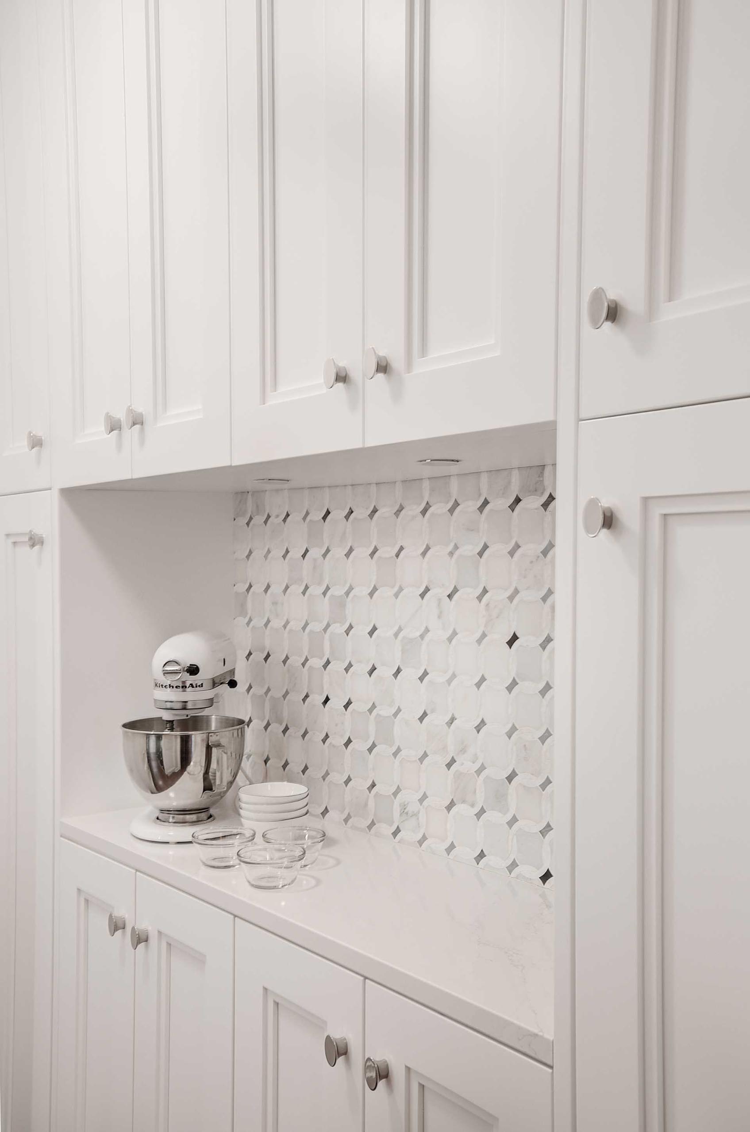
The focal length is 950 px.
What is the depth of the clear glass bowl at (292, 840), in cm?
164.1
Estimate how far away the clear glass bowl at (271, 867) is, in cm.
152.1
